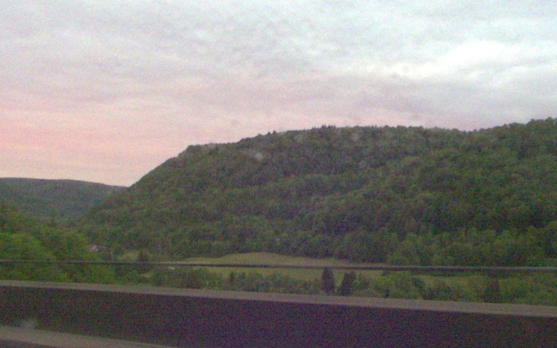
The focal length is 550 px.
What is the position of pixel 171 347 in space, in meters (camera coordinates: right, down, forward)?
(-1.45, 2.27, 7.36)

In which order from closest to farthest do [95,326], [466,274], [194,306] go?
1. [466,274]
2. [194,306]
3. [95,326]

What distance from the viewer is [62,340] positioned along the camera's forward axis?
26.7 ft

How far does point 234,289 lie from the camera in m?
7.06

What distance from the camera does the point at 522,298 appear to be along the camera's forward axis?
5.19m

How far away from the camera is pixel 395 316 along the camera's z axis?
218 inches

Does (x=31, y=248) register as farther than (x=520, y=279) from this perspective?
Yes

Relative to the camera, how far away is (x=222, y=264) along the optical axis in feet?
23.7

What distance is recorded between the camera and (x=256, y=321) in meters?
6.59

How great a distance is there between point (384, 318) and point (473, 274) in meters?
1.01

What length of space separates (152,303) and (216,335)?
3.99 ft

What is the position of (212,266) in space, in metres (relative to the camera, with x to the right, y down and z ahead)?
(-0.88, 1.18, 7.30)

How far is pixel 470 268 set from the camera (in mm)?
5442

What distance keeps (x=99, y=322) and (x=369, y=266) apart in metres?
4.51

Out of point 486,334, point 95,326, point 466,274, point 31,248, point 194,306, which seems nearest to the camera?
point 486,334

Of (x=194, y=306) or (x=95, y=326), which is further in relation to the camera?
(x=95, y=326)

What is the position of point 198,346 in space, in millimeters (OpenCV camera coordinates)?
(-1051, 2168, 7097)

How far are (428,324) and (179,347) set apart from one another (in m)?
3.53

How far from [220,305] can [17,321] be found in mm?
4672

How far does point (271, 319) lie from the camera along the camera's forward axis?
647 centimetres

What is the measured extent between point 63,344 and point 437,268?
5420 mm

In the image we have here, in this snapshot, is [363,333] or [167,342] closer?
[363,333]

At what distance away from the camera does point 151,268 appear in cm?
784
